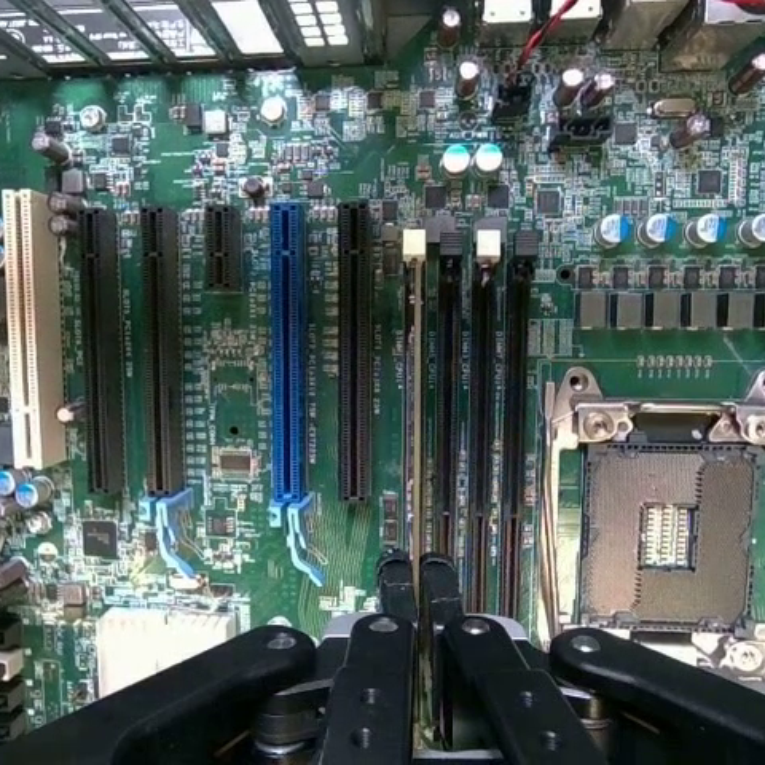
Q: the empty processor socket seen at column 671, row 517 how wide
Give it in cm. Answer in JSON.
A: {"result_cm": 4.8}
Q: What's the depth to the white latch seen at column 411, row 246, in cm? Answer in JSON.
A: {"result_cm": 17.4}
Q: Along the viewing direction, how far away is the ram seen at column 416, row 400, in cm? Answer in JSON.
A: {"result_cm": 19.2}
